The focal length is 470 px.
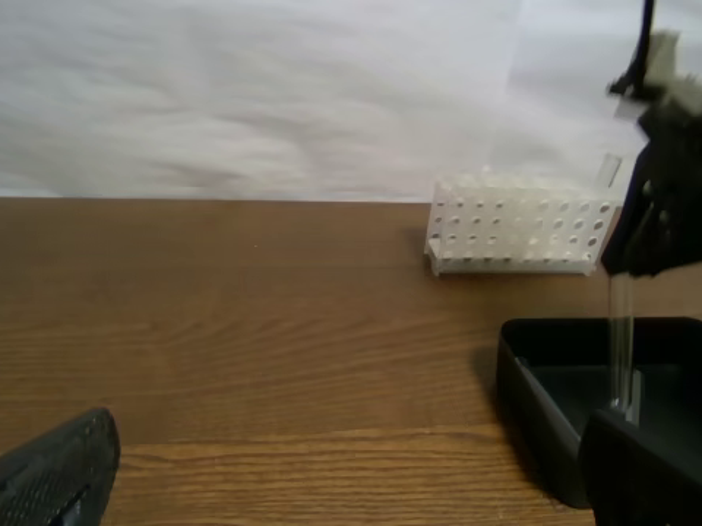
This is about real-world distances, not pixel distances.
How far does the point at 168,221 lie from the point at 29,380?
0.263 m

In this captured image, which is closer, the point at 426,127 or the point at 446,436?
the point at 446,436

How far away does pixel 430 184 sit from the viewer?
0.648 metres

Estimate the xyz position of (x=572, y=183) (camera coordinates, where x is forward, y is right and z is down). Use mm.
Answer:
(495, 231, -83)

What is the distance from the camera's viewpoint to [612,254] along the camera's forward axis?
1.013 ft

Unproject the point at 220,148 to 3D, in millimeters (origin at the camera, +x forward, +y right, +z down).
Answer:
(589, -163, -143)

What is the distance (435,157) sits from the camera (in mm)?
629

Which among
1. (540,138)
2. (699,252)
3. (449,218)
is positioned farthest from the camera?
(540,138)

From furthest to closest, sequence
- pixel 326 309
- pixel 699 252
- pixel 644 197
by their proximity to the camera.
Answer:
pixel 326 309, pixel 644 197, pixel 699 252

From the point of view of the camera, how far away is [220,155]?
23.39 inches

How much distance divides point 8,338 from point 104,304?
73 mm

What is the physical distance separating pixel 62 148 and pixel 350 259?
38.0 centimetres

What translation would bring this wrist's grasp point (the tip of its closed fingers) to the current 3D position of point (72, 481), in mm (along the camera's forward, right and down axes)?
(-13, -49, 3)

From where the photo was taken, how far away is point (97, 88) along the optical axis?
0.540 metres

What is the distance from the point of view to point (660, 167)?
0.263 metres

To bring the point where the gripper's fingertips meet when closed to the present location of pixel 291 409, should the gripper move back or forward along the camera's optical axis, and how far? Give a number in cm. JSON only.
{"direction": "forward", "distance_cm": 22.5}

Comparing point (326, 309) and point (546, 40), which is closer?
point (326, 309)

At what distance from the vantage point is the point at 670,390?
1.196ft

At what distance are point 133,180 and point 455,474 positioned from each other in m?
0.516

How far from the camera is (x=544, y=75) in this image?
59.0cm

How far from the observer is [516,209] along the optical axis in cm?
47.1

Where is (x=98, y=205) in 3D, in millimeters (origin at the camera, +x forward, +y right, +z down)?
(578, -311, -71)

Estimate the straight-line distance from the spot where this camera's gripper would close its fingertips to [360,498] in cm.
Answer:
19.8

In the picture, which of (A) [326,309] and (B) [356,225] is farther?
(B) [356,225]

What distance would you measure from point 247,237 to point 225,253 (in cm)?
4.1

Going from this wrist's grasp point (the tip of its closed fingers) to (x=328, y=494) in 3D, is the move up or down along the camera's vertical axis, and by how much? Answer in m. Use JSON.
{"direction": "down", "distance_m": 0.096}

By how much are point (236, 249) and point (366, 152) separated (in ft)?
0.717
